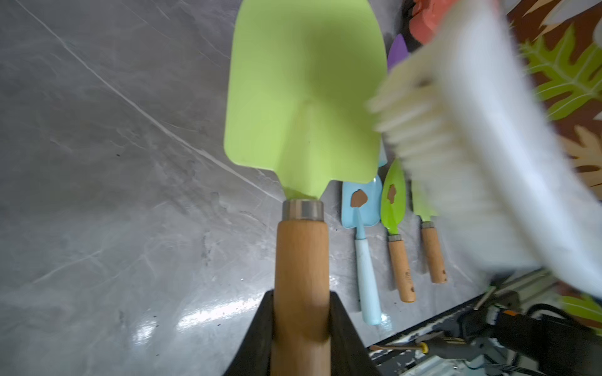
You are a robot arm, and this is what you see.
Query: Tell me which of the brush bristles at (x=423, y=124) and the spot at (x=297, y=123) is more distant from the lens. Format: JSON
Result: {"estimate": "spot at (x=297, y=123)"}
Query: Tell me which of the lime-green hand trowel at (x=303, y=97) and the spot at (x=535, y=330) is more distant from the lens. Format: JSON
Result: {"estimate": "spot at (x=535, y=330)"}
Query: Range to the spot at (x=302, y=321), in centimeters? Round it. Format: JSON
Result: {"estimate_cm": 7}
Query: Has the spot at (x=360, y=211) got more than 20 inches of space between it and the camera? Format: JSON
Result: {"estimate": false}
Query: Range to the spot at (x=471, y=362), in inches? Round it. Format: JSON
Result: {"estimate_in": 15}
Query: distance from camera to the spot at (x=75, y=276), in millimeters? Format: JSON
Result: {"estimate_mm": 188}
